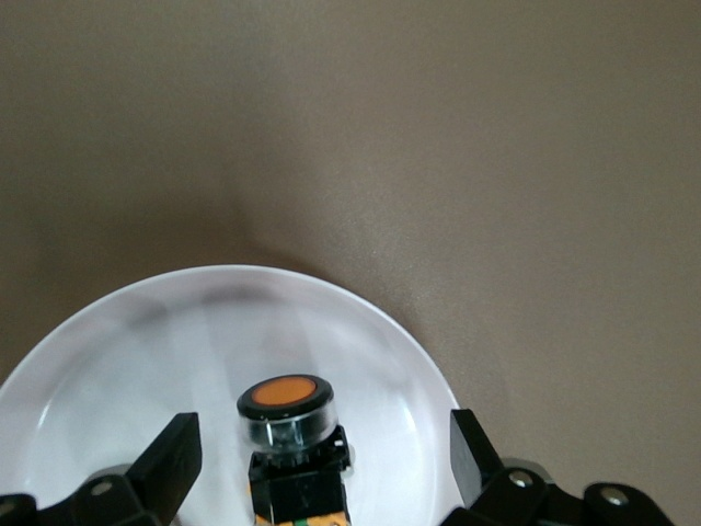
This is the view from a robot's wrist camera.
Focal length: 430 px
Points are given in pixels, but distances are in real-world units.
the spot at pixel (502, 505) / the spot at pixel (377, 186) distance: 117 mm
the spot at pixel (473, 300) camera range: 179 mm
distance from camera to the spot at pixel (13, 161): 153 mm
